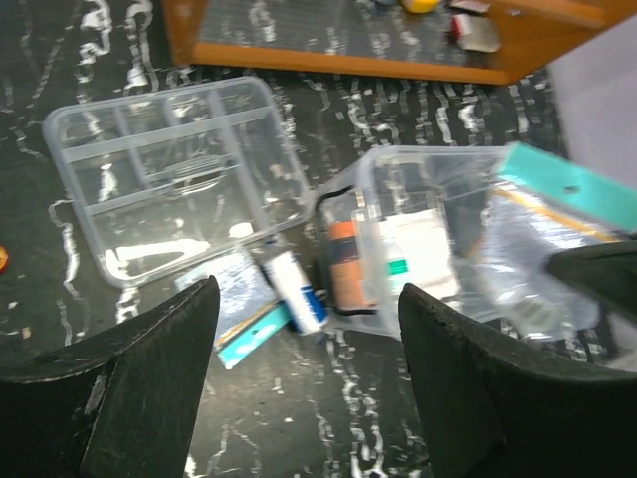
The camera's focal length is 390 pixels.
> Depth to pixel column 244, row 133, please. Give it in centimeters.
40.5 cm
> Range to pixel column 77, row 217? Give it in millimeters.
326 mm
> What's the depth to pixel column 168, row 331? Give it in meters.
0.100 m
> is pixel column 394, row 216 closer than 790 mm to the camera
Yes
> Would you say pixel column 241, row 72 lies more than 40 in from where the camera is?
No
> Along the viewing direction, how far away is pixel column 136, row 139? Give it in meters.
0.341 m
